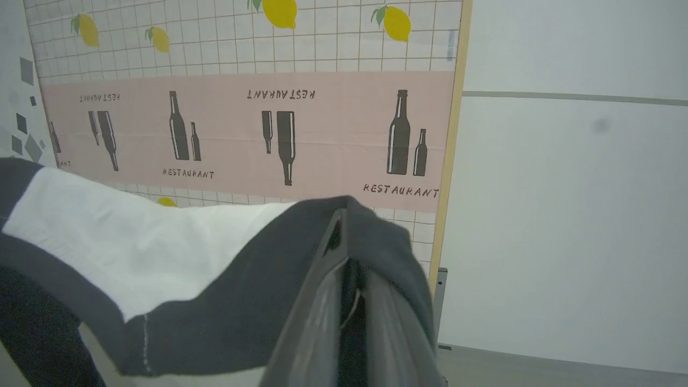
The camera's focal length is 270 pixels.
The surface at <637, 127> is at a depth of 23.6 in.
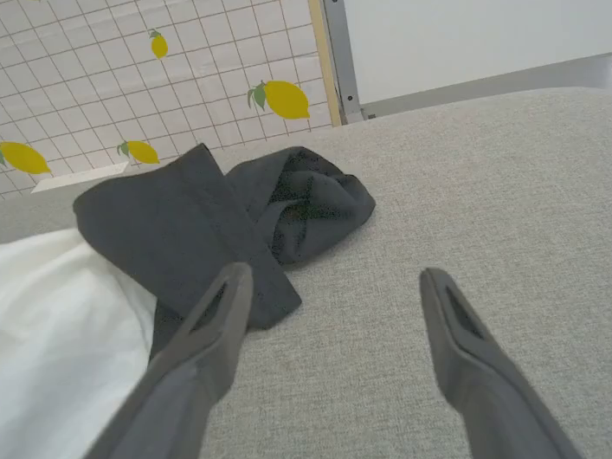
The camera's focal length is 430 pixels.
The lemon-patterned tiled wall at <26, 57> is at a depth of 31.7 in.
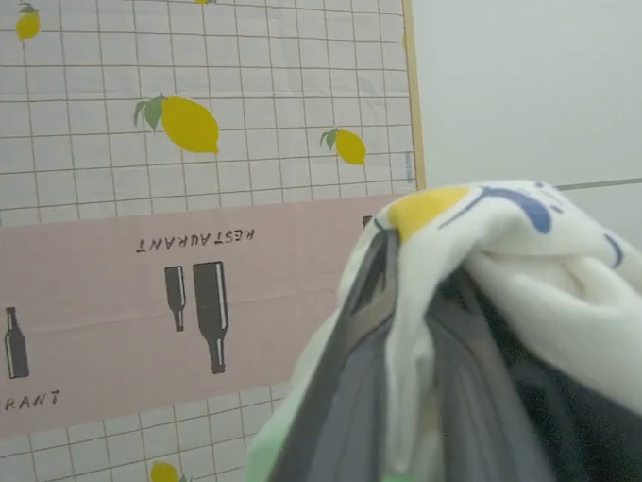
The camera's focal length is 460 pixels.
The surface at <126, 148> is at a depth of 29.8 in.
